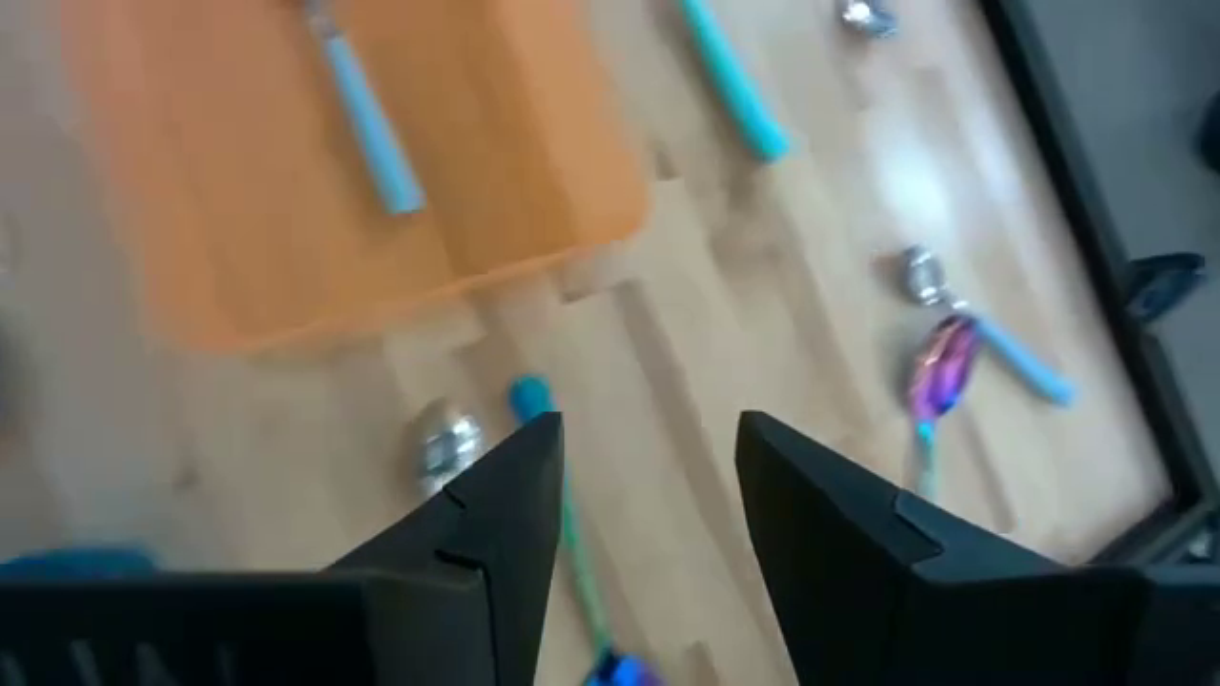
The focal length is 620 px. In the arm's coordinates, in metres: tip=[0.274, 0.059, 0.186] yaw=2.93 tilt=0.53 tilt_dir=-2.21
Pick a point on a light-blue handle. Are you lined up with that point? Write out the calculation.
Light-blue handle: pixel (401, 191)
Where the gripper would land: (532, 424)
Offset right in the image ≈ -0.065 m
Offset up in the image ≈ 0.108 m
Image right, in the arm's axes = (cos(yaw), sin(yaw)) = (cos(2.93), sin(2.93)) = (-0.978, 0.210)
Image up, in the arm's axes = (-sin(yaw), cos(yaw)) = (-0.210, -0.978)
Move = offset right · image right + offset up · image up = -0.065 · (-0.978, 0.210) + 0.108 · (-0.210, -0.978) = (0.041, -0.119) m
Goal = tip + move = (0.274, 0.059) + (0.041, -0.119) = (0.315, -0.060) m
Length of the move = √(0.041² + (-0.119)²) = 0.126 m
Lined up (within 0.02 m)? 0.126 ≥ 0.02, so no
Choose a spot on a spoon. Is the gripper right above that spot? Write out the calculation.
Spoon: pixel (929, 292)
Where the gripper would land: (532, 424)
Offset right in the image ≈ 0.243 m
Offset up in the image ≈ 0.081 m
Image right, in the arm's axes = (cos(yaw), sin(yaw)) = (cos(2.93), sin(2.93)) = (-0.978, 0.210)
Image up, in the arm's axes = (-sin(yaw), cos(yaw)) = (-0.210, -0.978)
Move = offset right · image right + offset up · image up = 0.243 · (-0.978, 0.210) + 0.081 · (-0.210, -0.978) = (-0.255, -0.028) m
Goal = tip + move = (0.274, 0.059) + (-0.255, -0.028) = (0.019, 0.031) m
Length of the move = √((-0.255)² + (-0.028)²) = 0.257 m
Lined up (within 0.02 m)? 0.257 ≥ 0.02, so no
